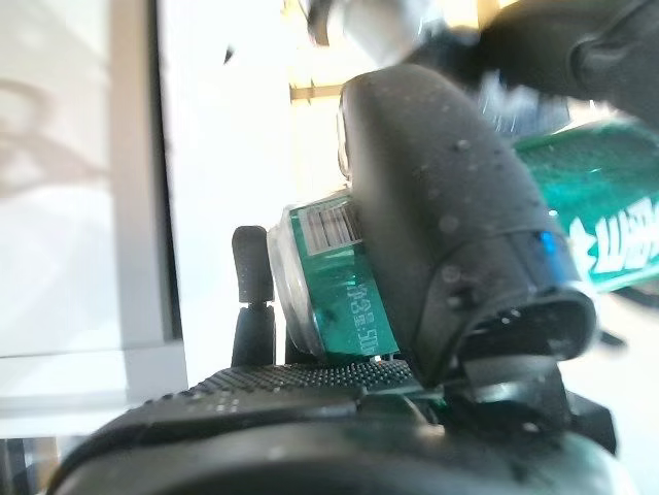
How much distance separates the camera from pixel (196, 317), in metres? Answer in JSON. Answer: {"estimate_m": 0.290}
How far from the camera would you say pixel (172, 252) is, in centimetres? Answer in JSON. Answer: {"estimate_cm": 28.7}
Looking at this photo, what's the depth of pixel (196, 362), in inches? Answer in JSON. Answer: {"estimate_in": 11.5}
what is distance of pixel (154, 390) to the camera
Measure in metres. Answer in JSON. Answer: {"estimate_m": 0.306}
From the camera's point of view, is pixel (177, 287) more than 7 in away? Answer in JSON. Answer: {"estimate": true}
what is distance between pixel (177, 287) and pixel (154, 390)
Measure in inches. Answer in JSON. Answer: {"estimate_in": 4.2}
